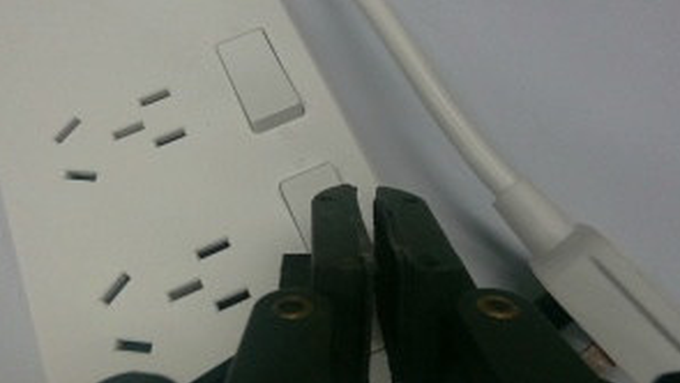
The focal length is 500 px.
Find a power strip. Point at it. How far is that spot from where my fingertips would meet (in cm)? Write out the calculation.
Where the fingertips would meet: at (359, 229), depth ≈ 11.2 cm
Power strip: at (169, 134), depth ≈ 12.5 cm
Forward = object depth - fingertip depth = 12.5 - 11.2 = 1.3 cm
Right of the fingertips ≈ -4.6 cm
Down from the fingertips ≈ -2.3 cm
Total distance = √(forward² + right² + down²) = √(1.3² + (-4.6)² + (-2.3)²) = 5.3 cm
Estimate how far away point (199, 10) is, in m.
0.14
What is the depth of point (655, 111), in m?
0.15
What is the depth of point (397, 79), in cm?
15.7
